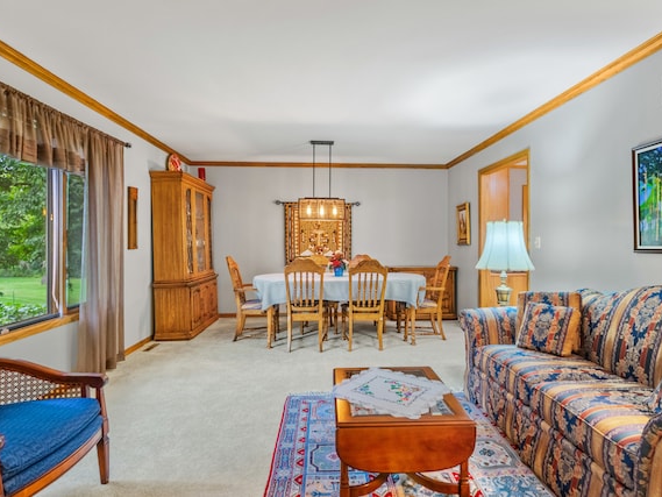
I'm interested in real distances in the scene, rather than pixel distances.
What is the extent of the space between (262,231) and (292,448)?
451 centimetres

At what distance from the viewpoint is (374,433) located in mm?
1537

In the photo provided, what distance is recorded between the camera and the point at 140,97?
3.44 metres

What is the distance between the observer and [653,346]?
193 centimetres

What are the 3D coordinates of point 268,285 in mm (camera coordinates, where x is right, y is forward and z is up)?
(-731, 4437, -436)

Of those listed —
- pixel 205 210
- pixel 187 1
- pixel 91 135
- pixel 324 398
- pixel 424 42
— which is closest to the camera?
pixel 187 1

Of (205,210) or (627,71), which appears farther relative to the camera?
(205,210)

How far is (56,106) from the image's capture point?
3206 millimetres

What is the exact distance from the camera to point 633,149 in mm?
2566

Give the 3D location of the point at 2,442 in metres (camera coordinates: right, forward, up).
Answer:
(-1.09, 1.28, -0.65)

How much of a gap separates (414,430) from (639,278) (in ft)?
6.93

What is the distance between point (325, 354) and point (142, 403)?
5.97ft

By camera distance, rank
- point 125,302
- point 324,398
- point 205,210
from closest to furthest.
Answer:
point 324,398, point 125,302, point 205,210

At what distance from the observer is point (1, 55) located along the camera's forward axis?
8.18 feet

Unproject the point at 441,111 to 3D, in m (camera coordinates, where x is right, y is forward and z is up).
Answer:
(1.11, 3.76, 1.37)

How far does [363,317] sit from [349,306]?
7.8 inches

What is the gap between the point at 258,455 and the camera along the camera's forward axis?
2.15m

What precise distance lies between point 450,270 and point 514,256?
2.69m

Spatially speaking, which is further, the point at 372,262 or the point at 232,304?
the point at 232,304

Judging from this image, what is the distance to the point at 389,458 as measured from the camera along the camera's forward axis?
1.52 m

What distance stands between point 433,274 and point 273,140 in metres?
3.10

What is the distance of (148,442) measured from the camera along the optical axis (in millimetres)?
2322

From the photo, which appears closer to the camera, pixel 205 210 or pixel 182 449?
pixel 182 449
